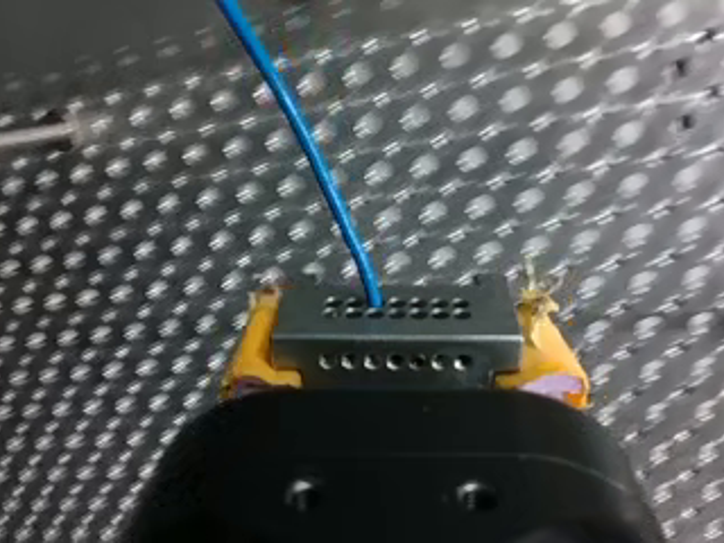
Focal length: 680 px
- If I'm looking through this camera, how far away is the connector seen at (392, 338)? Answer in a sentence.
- I'd estimate 117 millimetres.
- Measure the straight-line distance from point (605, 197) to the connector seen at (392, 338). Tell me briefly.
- approx 181 millimetres
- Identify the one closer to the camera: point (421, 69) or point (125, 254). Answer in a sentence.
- That's point (421, 69).
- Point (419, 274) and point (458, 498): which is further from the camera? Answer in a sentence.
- The farther one is point (419, 274).
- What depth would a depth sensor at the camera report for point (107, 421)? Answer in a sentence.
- That's 372 millimetres.
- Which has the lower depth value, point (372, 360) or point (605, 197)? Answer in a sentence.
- It's point (372, 360).
